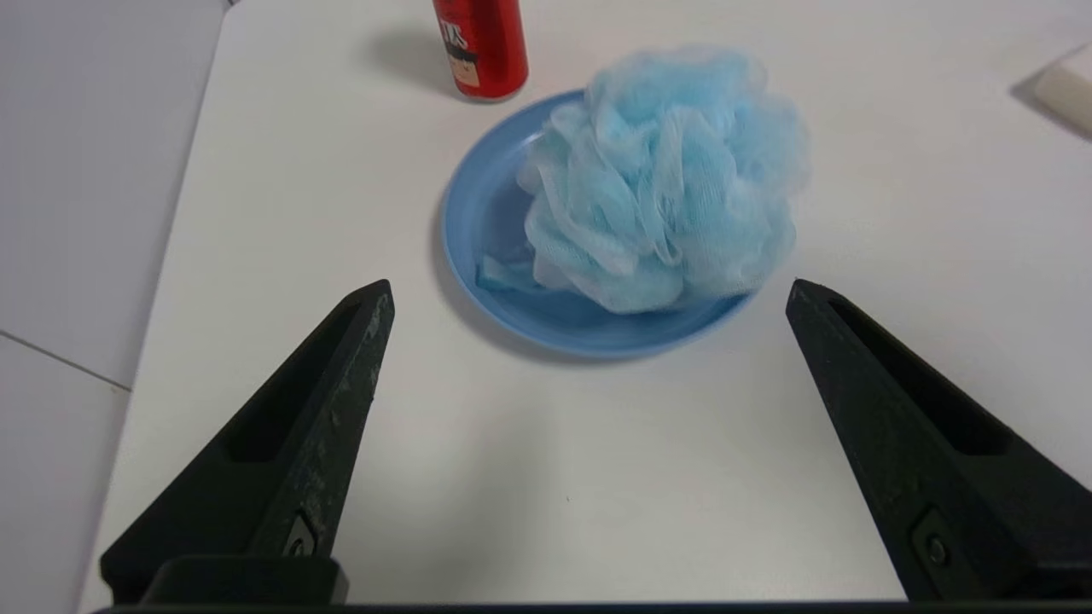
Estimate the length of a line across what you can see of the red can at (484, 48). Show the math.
Physical span ≈ 5.5 cm
Edges: (447, 54), (524, 42)
Apparent span = sqrt((524 - 447)^2 + (54 - 42)^2) = 78 px
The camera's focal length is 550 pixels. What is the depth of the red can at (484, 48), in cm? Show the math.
Distance from the camera = focal length * physical span / apparent span = 550 * 5.5 / 78 = 38.8 cm
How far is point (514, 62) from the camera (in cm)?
39.4
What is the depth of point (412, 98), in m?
0.432
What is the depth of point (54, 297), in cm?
30.1
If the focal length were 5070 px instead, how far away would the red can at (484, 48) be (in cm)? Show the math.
Distance from the camera = focal length * physical span / apparent span = 5070 * 5.5 / 78 = 357.5 cm
